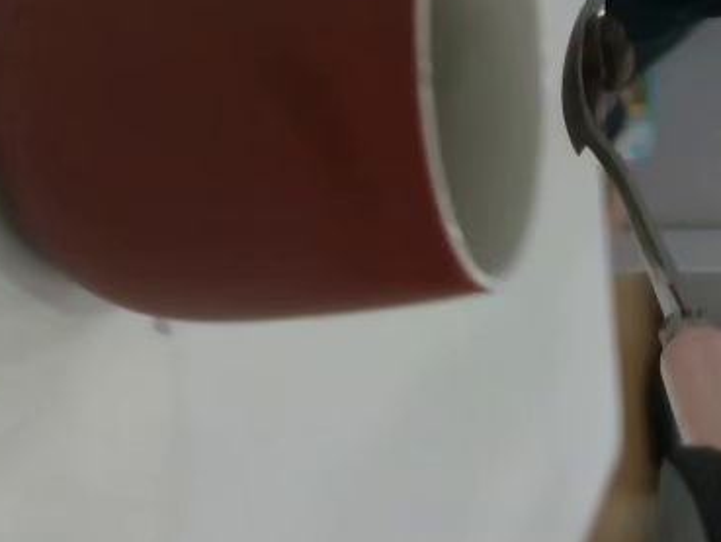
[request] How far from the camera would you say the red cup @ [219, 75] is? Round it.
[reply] 19 cm.
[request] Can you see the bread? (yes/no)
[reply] No.
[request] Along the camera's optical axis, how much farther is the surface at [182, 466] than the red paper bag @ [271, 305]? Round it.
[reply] I can't answer that: there isn't a red paper bag in the photo.
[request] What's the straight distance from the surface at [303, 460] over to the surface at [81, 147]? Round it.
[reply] 17 cm.
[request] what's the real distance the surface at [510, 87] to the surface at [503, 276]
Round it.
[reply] 5 cm.
